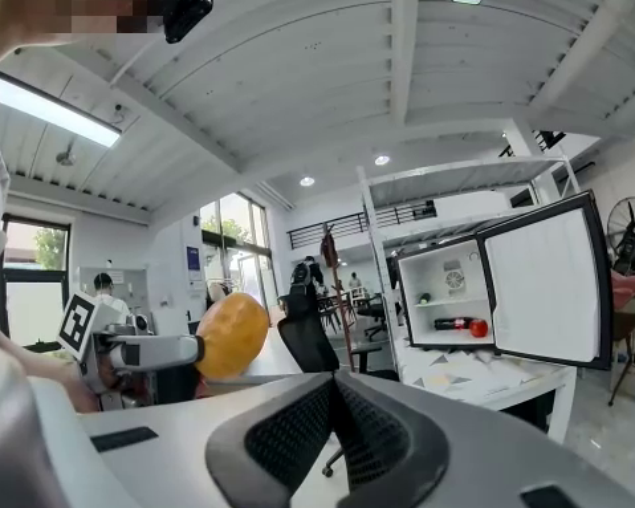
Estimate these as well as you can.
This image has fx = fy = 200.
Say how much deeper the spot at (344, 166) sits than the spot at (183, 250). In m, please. Approximately 2.6 m
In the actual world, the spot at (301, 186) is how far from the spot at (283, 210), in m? Approximately 1.5 m
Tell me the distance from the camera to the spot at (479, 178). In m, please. Approximately 1.4 m
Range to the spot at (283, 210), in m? Approximately 8.0 m
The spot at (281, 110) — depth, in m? Approximately 1.8 m
